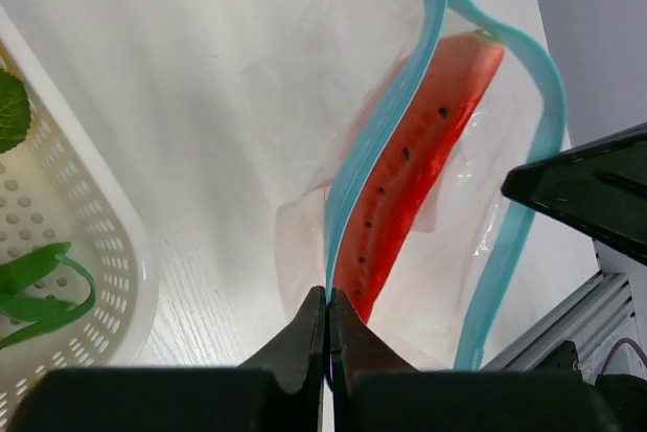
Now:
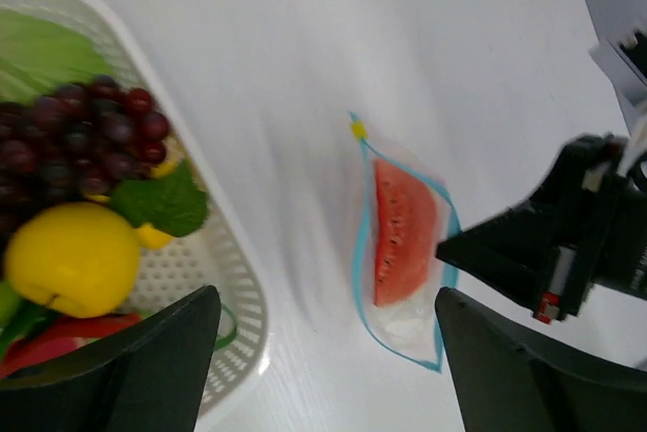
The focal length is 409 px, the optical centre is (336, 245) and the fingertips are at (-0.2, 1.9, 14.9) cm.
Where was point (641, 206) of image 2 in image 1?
out of view
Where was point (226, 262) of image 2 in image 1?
[76, 199]
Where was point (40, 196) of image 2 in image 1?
out of view
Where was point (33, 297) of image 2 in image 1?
out of view
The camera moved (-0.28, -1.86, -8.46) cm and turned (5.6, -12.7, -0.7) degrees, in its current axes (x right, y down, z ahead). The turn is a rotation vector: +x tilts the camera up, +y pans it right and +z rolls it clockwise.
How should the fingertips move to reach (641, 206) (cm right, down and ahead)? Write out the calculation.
Same point in image 1: out of view, so can't triangulate
Depth: about 19.6 cm
Right of the camera: about 14.8 cm
Down from the camera: about -1.9 cm
From the fingertips = (right, down, depth) - fingertips = (14.8, -1.9, 19.6) - (-0.2, 1.9, 14.9) = (15.0, -3.8, 4.7) cm
Between the fingers? no
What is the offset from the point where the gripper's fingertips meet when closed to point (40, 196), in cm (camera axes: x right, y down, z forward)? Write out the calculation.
Same point in image 1: out of view, so can't triangulate
Depth: about 26.5 cm
Right of the camera: about -19.5 cm
Down from the camera: about -3.2 cm
From the fingertips = (right, down, depth) - fingertips = (-19.5, -3.2, 26.5) - (-0.2, 1.9, 14.9) = (-19.3, -5.1, 11.6) cm
Between the fingers? no
